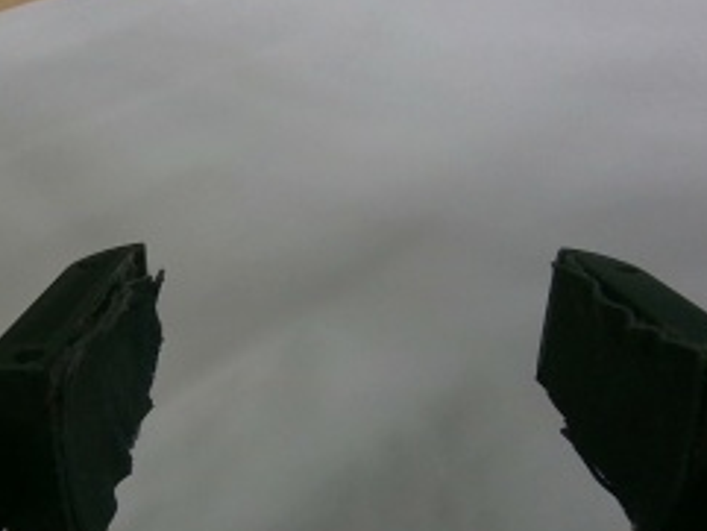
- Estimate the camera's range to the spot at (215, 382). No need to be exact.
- 19 cm
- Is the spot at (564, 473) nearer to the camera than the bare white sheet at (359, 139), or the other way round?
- the spot at (564, 473)
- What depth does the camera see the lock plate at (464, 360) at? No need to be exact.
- lock plate not visible
